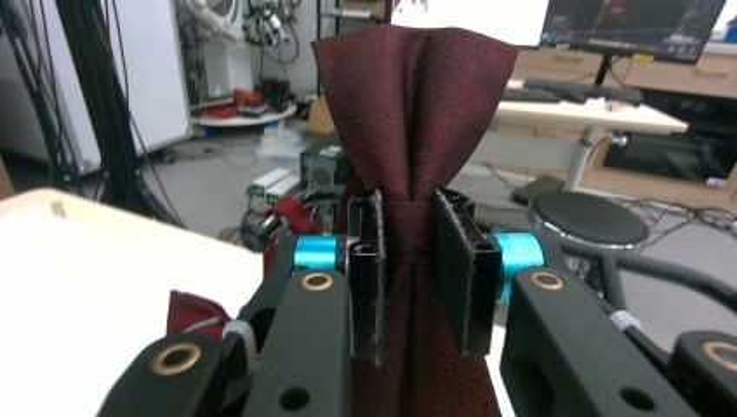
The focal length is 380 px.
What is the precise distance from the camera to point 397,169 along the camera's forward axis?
9.6cm

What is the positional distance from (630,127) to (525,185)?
1.084 m

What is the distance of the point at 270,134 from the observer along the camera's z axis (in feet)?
8.349

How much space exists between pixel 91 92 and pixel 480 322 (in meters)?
1.354

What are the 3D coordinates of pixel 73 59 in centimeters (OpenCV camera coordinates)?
(-83.8, -42.5, 106.6)

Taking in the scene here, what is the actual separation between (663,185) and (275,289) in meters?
2.622

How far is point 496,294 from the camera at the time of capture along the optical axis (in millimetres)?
78

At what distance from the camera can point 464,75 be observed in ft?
0.300

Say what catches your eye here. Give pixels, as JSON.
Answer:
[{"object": "bow tie", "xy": [409, 96]}]

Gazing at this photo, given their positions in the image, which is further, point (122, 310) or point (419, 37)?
point (122, 310)

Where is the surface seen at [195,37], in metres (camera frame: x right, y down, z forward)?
(-1.144, -1.141, 2.489)

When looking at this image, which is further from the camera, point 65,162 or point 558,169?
point 558,169

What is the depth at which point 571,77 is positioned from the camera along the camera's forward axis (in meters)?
1.976

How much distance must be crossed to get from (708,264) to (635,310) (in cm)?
58.1

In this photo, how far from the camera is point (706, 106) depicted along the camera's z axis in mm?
1851

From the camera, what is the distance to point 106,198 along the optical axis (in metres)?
1.220

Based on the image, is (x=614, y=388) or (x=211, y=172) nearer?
(x=614, y=388)

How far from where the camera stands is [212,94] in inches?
105.42
